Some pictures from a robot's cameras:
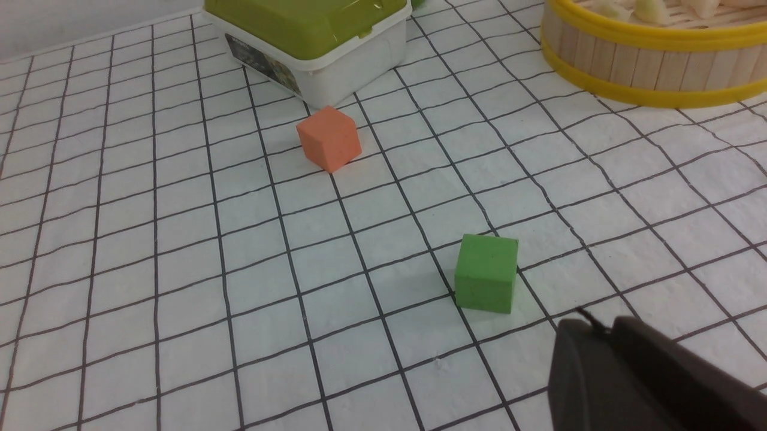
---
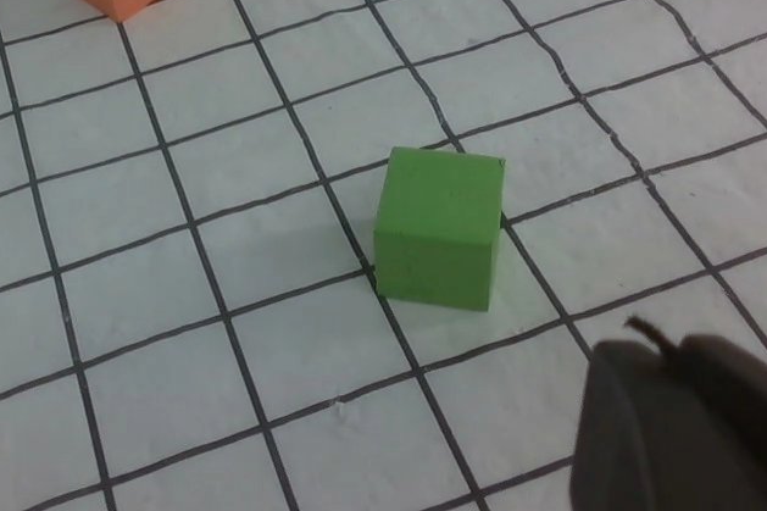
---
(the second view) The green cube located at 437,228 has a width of 0.036 m.
